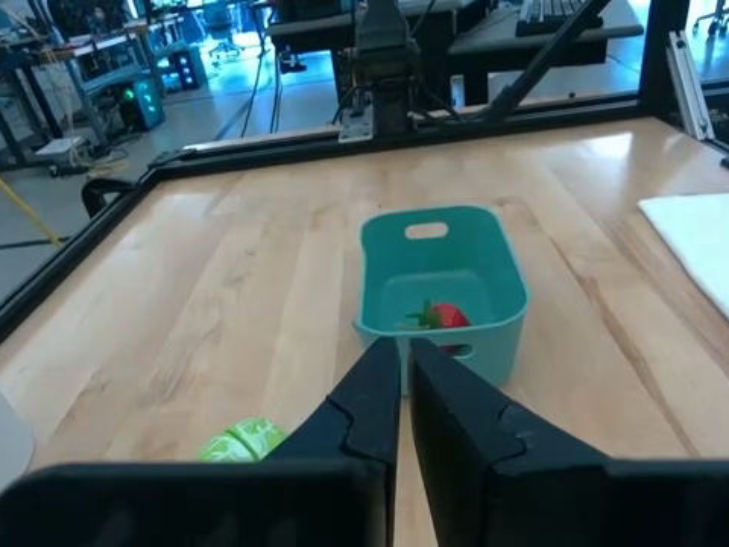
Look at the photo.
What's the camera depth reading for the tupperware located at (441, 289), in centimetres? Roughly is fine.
40
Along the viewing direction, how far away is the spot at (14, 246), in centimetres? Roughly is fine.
289
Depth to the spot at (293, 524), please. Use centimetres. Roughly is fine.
4
